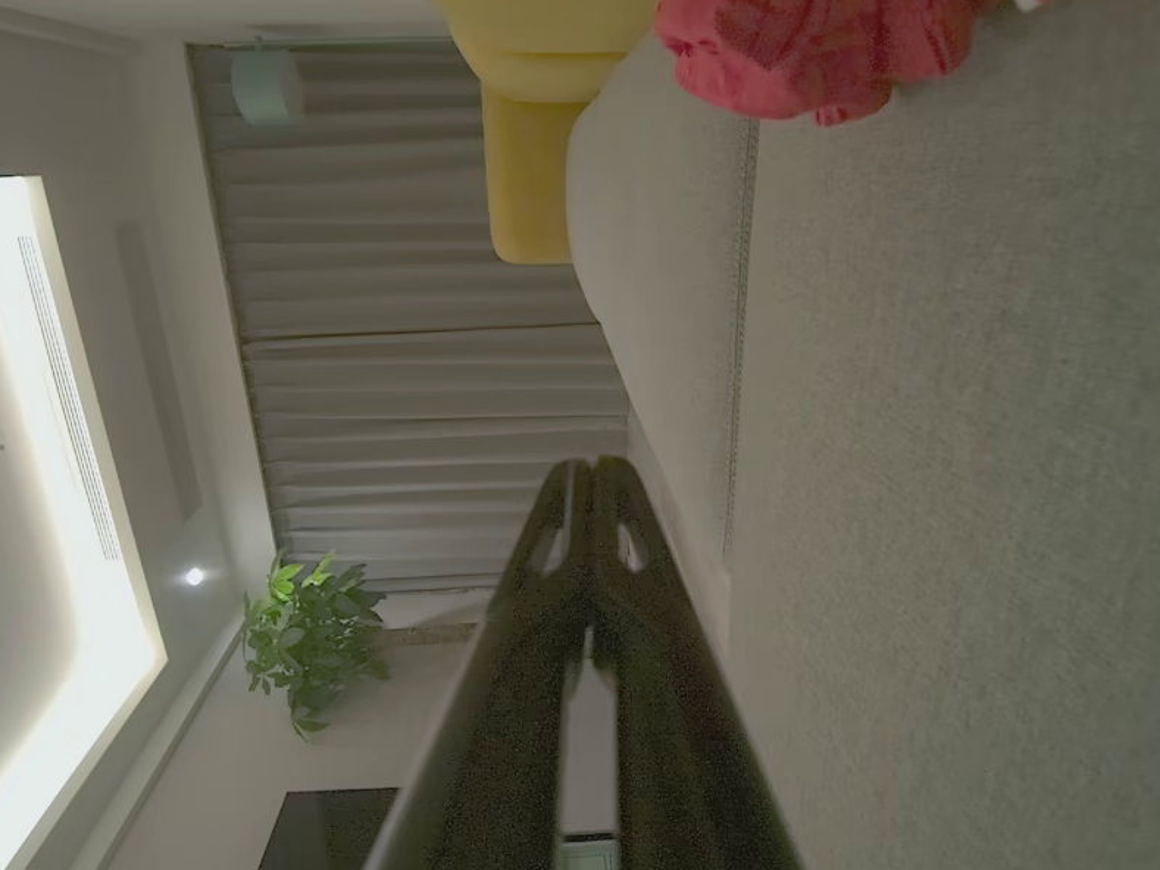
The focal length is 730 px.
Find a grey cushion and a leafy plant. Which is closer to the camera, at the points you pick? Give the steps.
Grey cushion: pixel (1129, 560), depth ≈ 14.1 cm
Leafy plant: pixel (312, 623), depth ≈ 329.9 cm
Depths: 14.1 < 329.9
Closer to the camera: grey cushion
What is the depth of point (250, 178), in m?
3.291
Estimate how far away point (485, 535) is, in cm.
398.1
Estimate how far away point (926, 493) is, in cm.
20.9
